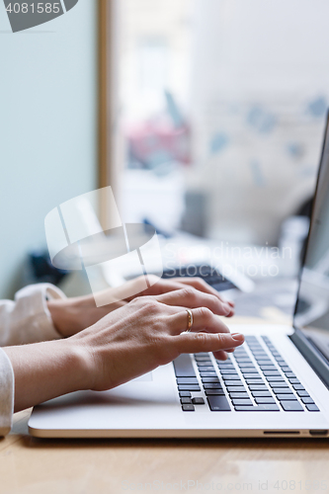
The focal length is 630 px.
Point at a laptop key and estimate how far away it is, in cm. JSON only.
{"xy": [258, 408], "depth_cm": 49.3}
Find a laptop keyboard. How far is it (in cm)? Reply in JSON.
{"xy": [241, 381], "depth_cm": 53.6}
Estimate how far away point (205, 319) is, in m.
0.550
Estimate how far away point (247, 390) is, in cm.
52.0
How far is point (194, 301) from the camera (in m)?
0.591
